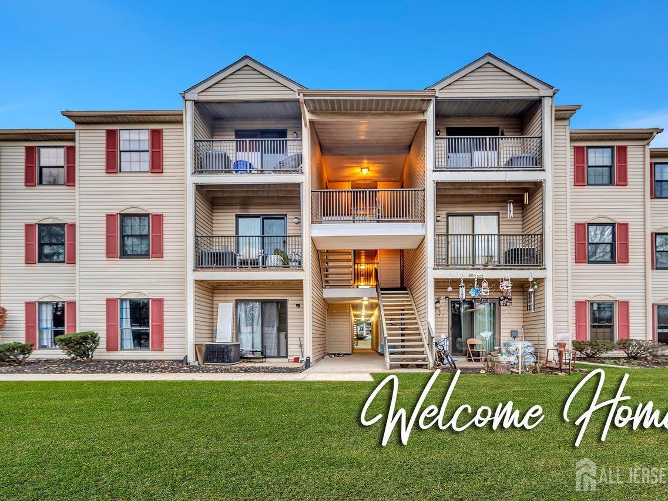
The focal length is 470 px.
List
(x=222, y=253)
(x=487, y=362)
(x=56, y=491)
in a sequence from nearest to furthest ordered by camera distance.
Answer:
1. (x=56, y=491)
2. (x=487, y=362)
3. (x=222, y=253)

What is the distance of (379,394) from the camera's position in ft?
28.2

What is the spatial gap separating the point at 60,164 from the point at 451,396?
14892 millimetres

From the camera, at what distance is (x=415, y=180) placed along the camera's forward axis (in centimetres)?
1639

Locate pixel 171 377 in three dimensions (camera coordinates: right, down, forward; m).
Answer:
(-3.93, 3.08, 11.43)

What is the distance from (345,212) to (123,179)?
24.3ft

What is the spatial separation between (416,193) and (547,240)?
4267 millimetres

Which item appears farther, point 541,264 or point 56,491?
point 541,264

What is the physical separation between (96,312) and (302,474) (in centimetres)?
1287

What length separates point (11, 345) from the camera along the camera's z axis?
13.6 m

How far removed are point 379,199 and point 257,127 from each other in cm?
504

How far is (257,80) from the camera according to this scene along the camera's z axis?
14.4m

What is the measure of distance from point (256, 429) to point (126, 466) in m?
1.75

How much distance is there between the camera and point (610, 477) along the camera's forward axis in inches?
184

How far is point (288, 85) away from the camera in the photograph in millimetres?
14333

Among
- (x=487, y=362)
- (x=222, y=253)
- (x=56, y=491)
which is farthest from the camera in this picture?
(x=222, y=253)

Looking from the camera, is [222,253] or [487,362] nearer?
[487,362]

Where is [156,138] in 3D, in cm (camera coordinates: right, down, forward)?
(-584, -368, 1553)

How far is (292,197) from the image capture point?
16.2 meters

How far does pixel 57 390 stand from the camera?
30.6 ft

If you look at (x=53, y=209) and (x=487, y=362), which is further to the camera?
(x=53, y=209)

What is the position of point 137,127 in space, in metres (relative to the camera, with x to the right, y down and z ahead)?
(-6.50, -4.09, 15.60)

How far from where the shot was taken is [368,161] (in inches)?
720
